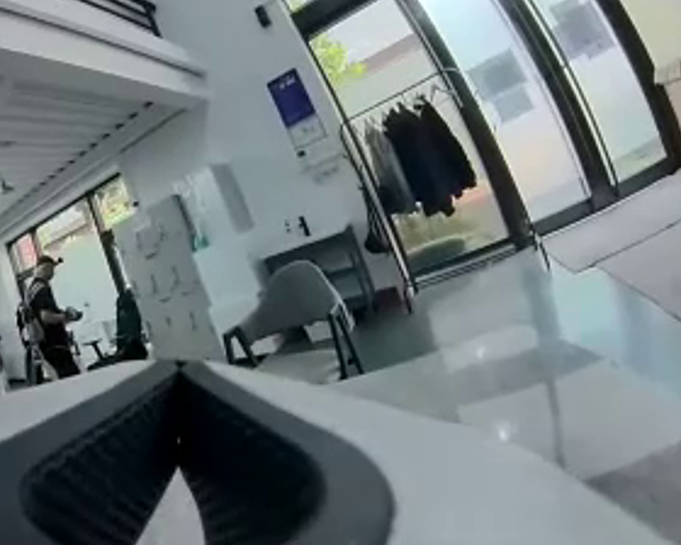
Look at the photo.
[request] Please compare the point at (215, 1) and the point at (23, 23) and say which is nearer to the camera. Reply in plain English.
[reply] The point at (215, 1) and the point at (23, 23) differ in depth, and the closer of them is the point at (23, 23).
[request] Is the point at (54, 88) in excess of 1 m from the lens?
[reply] Yes
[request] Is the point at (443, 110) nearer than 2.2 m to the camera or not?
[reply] No
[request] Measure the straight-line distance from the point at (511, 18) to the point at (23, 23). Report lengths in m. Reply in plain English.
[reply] Taking depth into account, the point at (511, 18) and the point at (23, 23) are 3.66 m apart.
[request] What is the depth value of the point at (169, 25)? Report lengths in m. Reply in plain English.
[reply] The point at (169, 25) is at a depth of 2.93 m.
